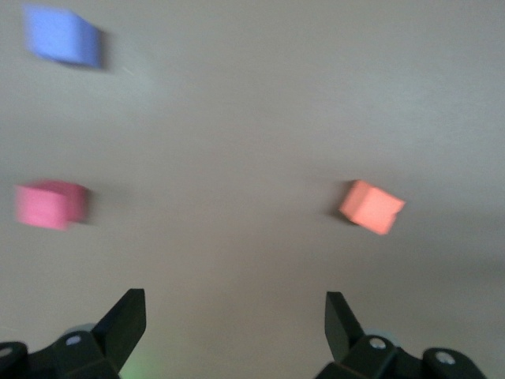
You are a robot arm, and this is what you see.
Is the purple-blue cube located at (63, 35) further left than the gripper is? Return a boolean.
True

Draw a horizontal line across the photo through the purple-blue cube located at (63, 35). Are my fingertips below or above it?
Below

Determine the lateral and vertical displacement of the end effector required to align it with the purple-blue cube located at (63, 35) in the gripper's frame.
24.8 cm to the left, 25.1 cm up

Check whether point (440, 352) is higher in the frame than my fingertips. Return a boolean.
False

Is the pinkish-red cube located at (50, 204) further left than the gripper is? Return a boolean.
True

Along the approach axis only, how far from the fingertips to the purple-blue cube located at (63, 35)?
Approx. 26.6 cm

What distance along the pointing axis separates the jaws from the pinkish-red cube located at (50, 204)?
Approx. 30.2 cm

